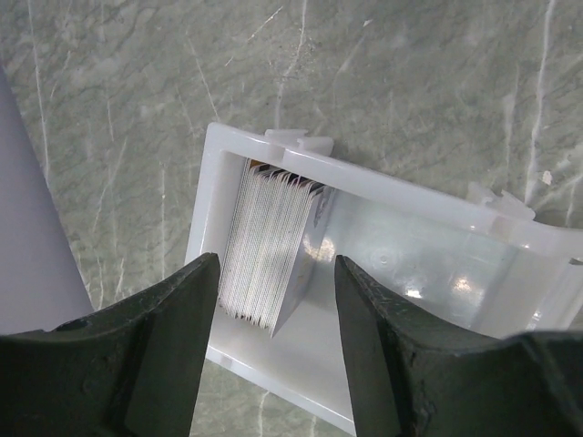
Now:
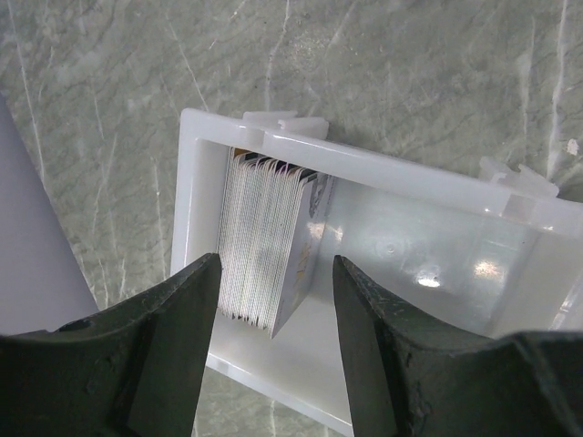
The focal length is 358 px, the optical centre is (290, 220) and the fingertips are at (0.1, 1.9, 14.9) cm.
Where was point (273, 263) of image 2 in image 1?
[279, 267]
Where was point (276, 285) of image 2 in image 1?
[280, 288]
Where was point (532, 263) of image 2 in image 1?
[509, 279]
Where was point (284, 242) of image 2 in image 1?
[291, 248]
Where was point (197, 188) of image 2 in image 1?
[216, 194]
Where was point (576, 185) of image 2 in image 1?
[548, 211]
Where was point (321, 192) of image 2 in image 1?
[324, 204]
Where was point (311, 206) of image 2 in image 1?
[316, 216]
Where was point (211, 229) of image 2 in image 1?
[223, 234]
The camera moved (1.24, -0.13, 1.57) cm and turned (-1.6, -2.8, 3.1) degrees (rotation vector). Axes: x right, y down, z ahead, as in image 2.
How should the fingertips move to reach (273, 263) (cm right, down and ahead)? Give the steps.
Same point in image 1: (279, 267)
Lens distortion: small
Without the rotation = (279, 267) rotated by (1.6, 2.8, -3.1) degrees = (299, 257)
Shift in x = 299 - 273 = 26 px
Pixels from centre = 299 - 290 = 9 px
Depth = (focal length * move right - pixels from centre * move ahead) / shift = (358 * 1.24 - 9 * 1.57) / 26 = (443.92 - 14.13) / 26 = 429.79 / 26 = 16.5 cm
Right of the camera = (x - centre x) * depth / focal length = (273 - 290) * 16.5 / 358 = -0.8 cm
Down from the camera = (y - centre y) * depth / focal length = (263 - 220) * 16.5 / 358 = 2.0 cm
From the fingertips = (right, down, depth) - fingertips = (-0.8, 2.0, 16.5) - (0.1, 1.9, 14.9) = (-0.9, 0.1, 1.6) cm
Between the fingers? maybe
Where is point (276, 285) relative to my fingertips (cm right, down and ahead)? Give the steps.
Same point in image 1: (280, 288)
Lens distortion: small
Without the rotation = (280, 288) rotated by (1.6, 2.8, -3.1) degrees = (301, 278)
Shift in x = 301 - 276 = 25 px
Pixels from centre = 301 - 290 = 11 px
Depth = (focal length * move right - pixels from centre * move ahead) / shift = (358 * 1.24 - 11 * 1.57) / 25 = (443.92 - 17.27) / 25 = 426.65 / 25 = 17.1 cm
Right of the camera = (x - centre x) * depth / focal length = (276 - 290) * 17.1 / 358 = -0.7 cm
Down from the camera = (y - centre y) * depth / focal length = (285 - 220) * 17.1 / 358 = 3.1 cm
From the fingertips = (right, down, depth) - fingertips = (-0.7, 3.1, 17.1) - (0.1, 1.9, 14.9) = (-0.8, 1.2, 2.2) cm
Between the fingers? no
